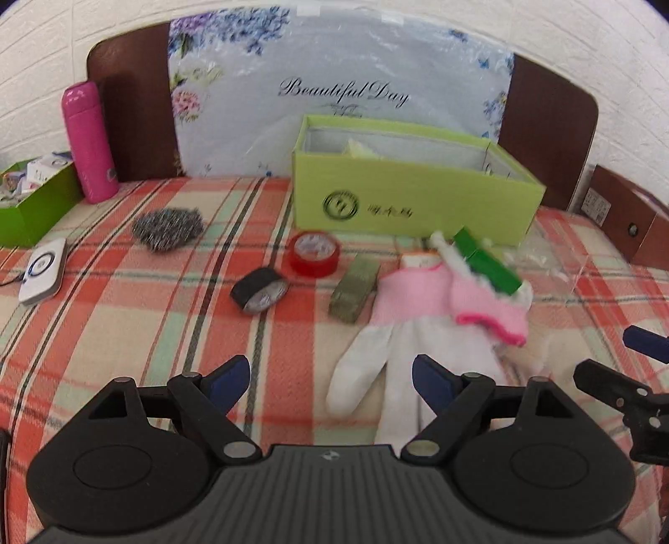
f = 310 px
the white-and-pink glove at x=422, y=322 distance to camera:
21.3 centimeters.
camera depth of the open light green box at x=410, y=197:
29.5 centimeters.
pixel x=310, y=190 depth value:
29.2 centimeters.
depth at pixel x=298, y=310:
25.1 centimeters.
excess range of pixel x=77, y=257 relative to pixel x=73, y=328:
6.3 centimeters.
